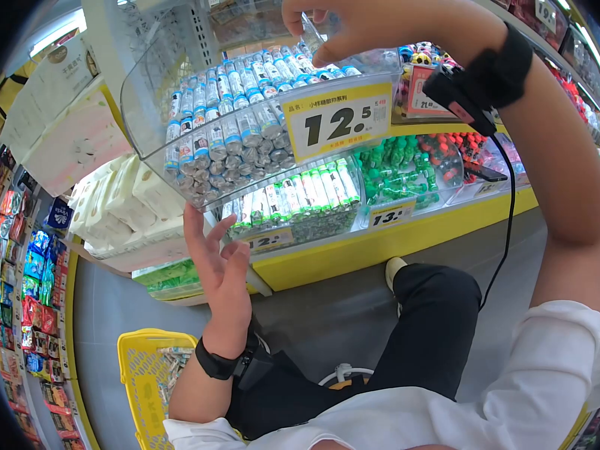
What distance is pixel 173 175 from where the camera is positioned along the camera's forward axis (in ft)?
0.59

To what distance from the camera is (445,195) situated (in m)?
0.49

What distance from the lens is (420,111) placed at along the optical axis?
0.747 ft

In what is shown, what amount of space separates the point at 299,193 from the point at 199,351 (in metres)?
0.29

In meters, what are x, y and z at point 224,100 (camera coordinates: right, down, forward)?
(-0.082, -0.132, 0.211)

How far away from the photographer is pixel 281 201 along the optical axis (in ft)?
1.34

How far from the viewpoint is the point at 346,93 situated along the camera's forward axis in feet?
0.53

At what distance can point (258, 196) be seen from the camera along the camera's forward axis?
15.06 inches

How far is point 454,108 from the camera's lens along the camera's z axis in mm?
138

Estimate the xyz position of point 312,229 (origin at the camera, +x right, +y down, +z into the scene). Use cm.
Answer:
(2.4, 0.9, 43.8)

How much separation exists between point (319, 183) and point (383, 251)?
48.6 cm

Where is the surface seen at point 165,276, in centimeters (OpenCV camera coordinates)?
(-38.2, 14.1, 55.8)

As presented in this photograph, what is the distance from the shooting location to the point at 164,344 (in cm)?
57.3

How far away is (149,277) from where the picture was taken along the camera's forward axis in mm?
543
